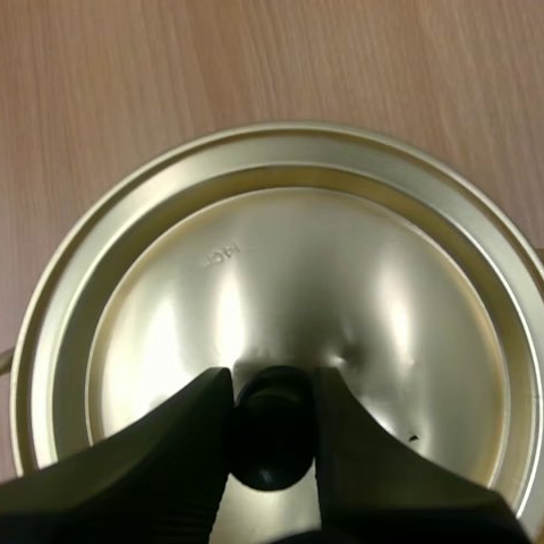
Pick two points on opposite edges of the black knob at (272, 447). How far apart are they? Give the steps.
Actual size ≈ 3.4 cm
Endpoints: (272, 367), (272, 491)
Size in pixels = 491 − 367 = 124 px
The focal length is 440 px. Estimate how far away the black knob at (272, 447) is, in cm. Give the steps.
Depth = focal length × actual size ÷ size in pixels = 440 × 3.4 ÷ 124 = 12.1 cm
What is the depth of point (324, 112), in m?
0.23
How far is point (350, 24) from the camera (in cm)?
22.9
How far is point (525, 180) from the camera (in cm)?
22.2
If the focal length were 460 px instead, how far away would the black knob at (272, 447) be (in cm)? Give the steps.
Depth = focal length × actual size ÷ size in pixels = 460 × 3.4 ÷ 124 = 12.6 cm
